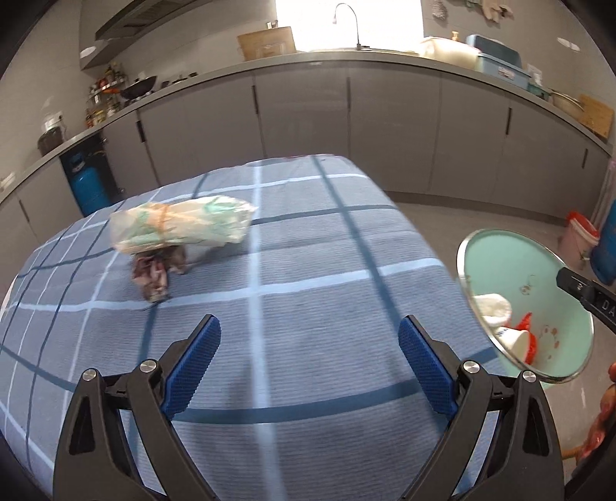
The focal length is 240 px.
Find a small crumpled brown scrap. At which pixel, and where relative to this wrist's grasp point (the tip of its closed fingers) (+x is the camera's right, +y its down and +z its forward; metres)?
(154, 274), offset (-0.152, -0.014, 0.069)

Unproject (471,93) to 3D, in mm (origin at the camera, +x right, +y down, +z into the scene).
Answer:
(752, -734, 708)

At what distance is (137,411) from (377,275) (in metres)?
0.20

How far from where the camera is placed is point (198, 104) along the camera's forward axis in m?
0.97

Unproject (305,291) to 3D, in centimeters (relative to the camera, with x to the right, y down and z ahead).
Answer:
(-0.2, 3.2, 19.7)

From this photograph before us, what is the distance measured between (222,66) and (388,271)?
71.33 inches

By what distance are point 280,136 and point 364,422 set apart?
1171 millimetres

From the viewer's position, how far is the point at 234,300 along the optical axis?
194 mm

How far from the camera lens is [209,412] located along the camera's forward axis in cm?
12.2

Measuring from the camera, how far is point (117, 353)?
0.491 ft

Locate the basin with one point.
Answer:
(570,332)

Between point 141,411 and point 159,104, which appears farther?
point 159,104

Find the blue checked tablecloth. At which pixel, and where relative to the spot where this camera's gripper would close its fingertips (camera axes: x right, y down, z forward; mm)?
[308,308], offset (0, 9, 53)

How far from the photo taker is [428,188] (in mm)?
1099

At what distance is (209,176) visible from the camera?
399 millimetres

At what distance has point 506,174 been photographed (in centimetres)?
90.6

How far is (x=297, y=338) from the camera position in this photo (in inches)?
6.48

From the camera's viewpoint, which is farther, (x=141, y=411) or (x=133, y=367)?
(x=133, y=367)

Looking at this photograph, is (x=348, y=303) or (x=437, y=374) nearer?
(x=437, y=374)

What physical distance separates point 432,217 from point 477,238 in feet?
3.25
